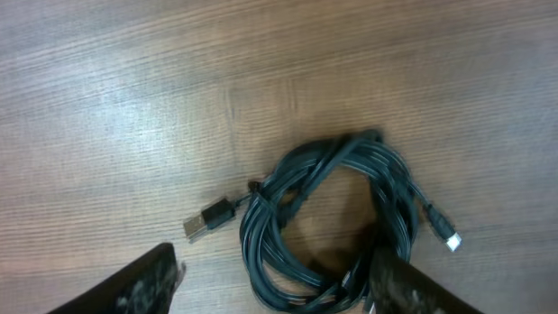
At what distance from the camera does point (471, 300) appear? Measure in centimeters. 18.1 cm
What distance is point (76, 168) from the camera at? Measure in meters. 0.177 m
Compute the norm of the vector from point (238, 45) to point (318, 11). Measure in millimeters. 48 mm
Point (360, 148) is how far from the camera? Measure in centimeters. 15.7 cm
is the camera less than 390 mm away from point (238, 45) yep
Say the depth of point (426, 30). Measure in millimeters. 158 mm
